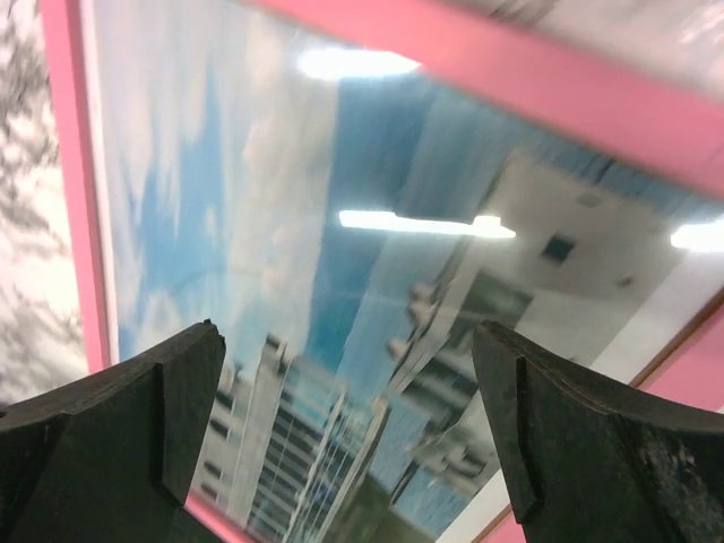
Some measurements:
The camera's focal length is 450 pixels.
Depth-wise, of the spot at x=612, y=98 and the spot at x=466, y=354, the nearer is the spot at x=612, y=98.
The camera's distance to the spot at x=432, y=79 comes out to 15.4 centimeters.
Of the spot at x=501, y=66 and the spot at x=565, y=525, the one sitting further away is the spot at x=501, y=66.
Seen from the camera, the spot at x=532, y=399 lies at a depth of 10.0 centimeters.
